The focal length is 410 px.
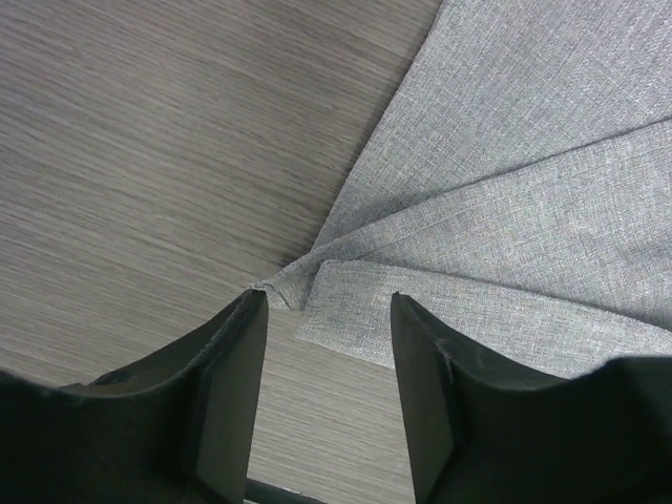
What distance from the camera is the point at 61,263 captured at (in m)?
0.19

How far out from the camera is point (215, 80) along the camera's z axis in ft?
0.54

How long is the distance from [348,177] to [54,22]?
0.13m

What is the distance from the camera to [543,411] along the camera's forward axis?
0.04 meters

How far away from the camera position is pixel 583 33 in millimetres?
157

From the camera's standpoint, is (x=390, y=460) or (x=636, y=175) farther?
(x=390, y=460)

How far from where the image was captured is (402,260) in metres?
0.19

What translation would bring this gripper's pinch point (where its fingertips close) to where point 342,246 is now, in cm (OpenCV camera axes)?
(0.6, -2.2, 3.0)

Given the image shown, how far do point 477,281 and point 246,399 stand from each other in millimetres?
122

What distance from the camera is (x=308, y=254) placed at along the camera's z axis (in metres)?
0.17

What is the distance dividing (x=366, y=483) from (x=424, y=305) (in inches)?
4.64

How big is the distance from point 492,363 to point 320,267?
0.10 m

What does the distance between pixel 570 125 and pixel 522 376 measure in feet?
0.44

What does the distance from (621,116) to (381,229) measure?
10.8cm

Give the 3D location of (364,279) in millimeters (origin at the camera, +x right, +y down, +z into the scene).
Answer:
(12, 11, 177)

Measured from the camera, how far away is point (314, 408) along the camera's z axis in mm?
216

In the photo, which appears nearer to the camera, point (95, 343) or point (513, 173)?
point (513, 173)

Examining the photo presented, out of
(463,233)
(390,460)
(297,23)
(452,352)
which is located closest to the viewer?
(452,352)

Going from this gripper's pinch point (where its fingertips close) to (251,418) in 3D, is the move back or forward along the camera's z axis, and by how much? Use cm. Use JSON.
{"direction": "back", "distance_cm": 3.0}

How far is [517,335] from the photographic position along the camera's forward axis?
7.82 inches

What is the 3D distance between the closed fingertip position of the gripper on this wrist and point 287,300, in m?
0.03

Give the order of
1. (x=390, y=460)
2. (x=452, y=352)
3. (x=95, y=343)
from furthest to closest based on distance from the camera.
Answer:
(x=390, y=460) → (x=95, y=343) → (x=452, y=352)

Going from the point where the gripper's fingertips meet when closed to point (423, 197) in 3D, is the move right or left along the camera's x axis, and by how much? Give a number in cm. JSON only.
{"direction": "right", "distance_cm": 4.1}

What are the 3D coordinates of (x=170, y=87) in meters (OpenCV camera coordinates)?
(-0.067, -0.067, 0.165)

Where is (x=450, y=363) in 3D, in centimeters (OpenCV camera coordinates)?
(2.3, 2.2, 8.4)

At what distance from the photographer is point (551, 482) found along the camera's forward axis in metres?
0.05
